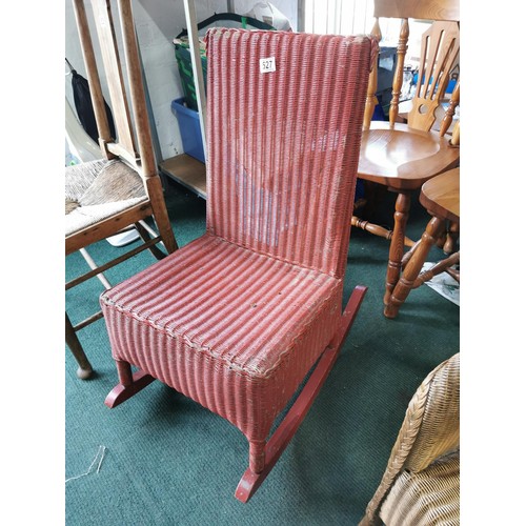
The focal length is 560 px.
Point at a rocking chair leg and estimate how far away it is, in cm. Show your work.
Position in the image: (299, 406)
Edge pixels: (242, 501), (366, 288)
Apparent size = sqrt((366 - 242)^2 + (501 - 288)^2) = 246 px
True size ≈ 55.9 cm
Distance from the camera = focal length * true size / apparent size = 560 * 55.9 / 246 = 127.3 cm
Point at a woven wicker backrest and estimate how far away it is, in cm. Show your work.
Position in the image: (284, 142)
Edge pixels: (282, 33), (288, 260)
Apparent size = sqrt((288 - 282)^2 + (260 - 33)^2) = 227 px
True size ≈ 49.2 cm
Distance from the camera = focal length * true size / apparent size = 560 * 49.2 / 227 = 121.4 cm
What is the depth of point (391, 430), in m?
1.298
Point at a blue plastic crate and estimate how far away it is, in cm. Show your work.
Position in the image: (188, 128)
Edge pixels: (178, 99), (203, 162)
Apparent size = sqrt((203 - 178)^2 + (162 - 99)^2) = 68 px
True size ≈ 25.3 cm
Distance from the camera = focal length * true size / apparent size = 560 * 25.3 / 68 = 208.4 cm
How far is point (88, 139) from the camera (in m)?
1.817
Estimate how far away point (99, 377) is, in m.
1.439
